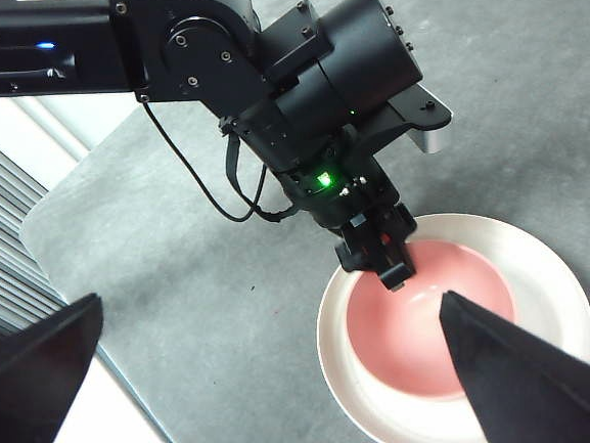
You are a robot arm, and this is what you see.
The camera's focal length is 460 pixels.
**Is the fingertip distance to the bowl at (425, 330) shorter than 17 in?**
Yep.

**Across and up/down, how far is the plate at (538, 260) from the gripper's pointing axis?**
8.2 in to the right / 4.2 in down.

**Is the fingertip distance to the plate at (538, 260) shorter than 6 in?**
Nope.

